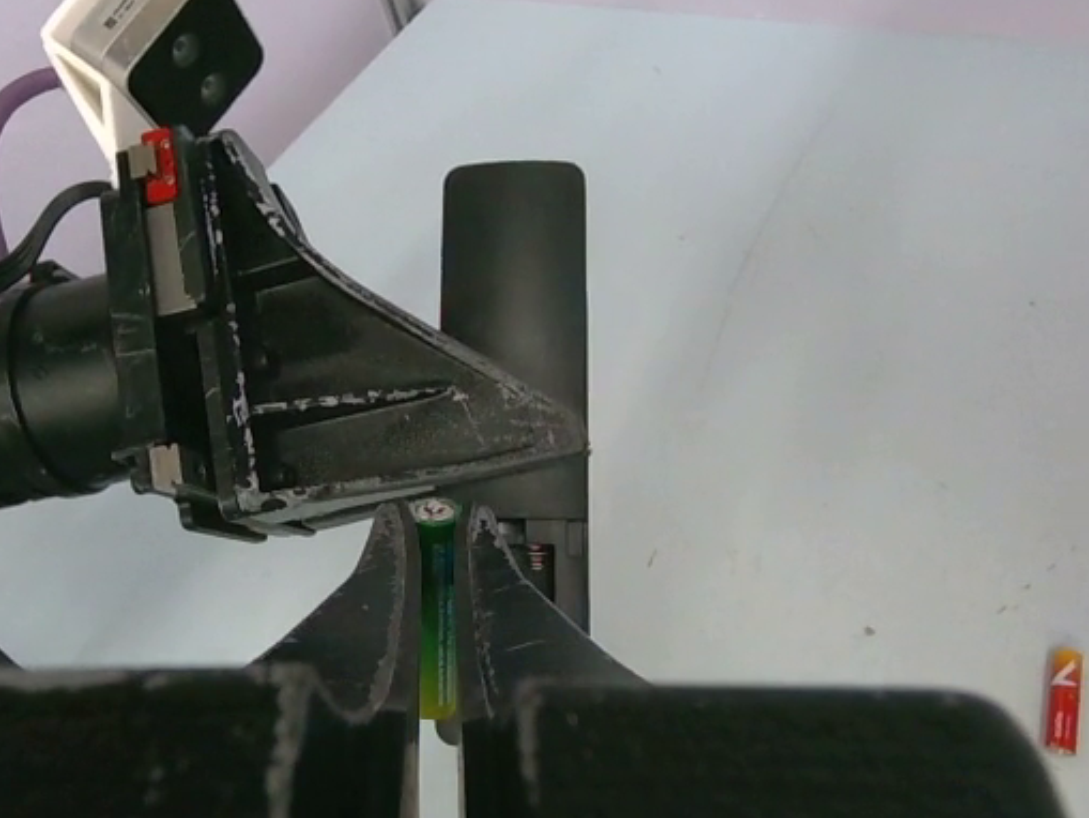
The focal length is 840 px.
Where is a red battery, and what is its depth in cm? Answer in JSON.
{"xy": [1068, 664], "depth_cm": 34.4}
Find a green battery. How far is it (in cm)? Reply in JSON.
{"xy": [435, 514], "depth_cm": 13.6}
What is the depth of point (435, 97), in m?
0.73
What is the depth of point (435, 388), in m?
0.21
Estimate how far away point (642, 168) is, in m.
0.60
